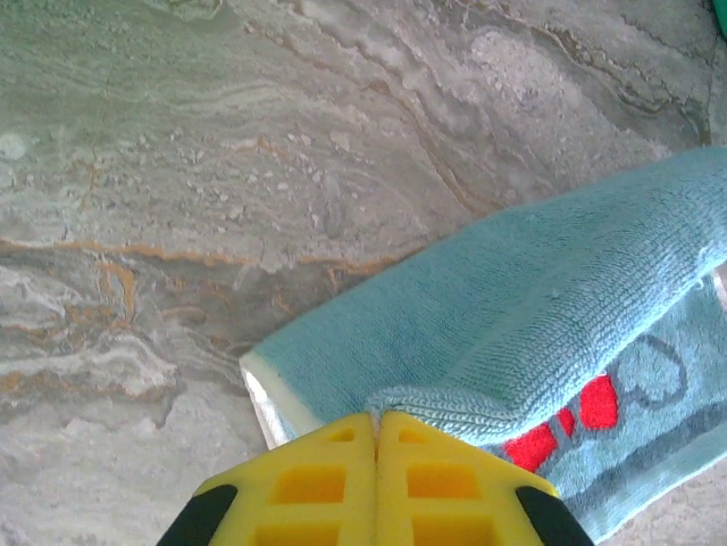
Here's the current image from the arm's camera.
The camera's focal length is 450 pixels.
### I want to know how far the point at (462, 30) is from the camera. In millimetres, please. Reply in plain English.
Somewhere near 227 mm.

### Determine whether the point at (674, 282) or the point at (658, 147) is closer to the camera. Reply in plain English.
The point at (674, 282) is closest.

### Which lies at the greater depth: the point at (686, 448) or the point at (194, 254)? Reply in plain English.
It would be the point at (686, 448).

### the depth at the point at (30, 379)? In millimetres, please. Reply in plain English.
Depth: 154 mm.

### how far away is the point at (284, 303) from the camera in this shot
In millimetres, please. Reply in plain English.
I'd say 184 mm.

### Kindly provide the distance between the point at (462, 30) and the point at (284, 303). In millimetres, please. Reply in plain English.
roughly 166 mm

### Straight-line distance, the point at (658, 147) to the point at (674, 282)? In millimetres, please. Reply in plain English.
Estimated: 160 mm.

